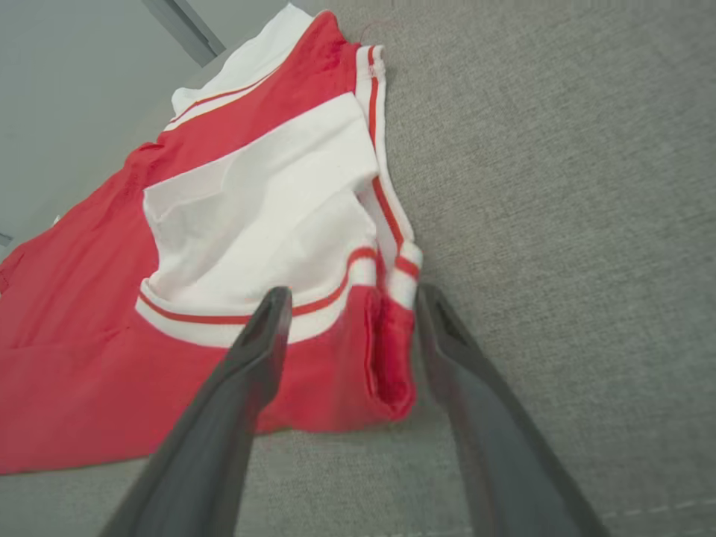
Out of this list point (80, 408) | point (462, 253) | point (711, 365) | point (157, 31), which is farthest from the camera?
point (157, 31)

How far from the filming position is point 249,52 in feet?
0.91

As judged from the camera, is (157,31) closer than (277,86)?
No

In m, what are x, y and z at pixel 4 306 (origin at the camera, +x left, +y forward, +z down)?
(0.335, 0.323, 0.036)

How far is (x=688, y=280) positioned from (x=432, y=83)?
0.397ft

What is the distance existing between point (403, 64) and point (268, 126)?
0.08 m

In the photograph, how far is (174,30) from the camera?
63.1 centimetres

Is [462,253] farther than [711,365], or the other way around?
[462,253]

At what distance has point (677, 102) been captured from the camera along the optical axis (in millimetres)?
111

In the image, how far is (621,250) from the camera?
0.11 meters

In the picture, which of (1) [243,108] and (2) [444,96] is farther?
(1) [243,108]

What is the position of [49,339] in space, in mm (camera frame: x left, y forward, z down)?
(227, 255, 53)

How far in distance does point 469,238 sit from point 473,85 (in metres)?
0.07

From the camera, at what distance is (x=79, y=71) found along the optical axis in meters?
0.67

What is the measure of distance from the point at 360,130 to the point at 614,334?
12.3 centimetres

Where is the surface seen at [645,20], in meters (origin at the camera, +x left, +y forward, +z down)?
(-0.101, 0.127, -0.087)

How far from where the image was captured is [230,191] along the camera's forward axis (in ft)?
0.57

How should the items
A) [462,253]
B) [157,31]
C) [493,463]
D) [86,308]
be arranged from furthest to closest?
[157,31] → [86,308] → [462,253] → [493,463]

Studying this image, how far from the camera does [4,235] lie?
39.85 inches

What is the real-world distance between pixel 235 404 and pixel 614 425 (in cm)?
9.8

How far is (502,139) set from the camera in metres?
0.14

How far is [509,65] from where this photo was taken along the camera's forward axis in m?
0.15

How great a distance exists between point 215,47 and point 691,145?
30.06 inches
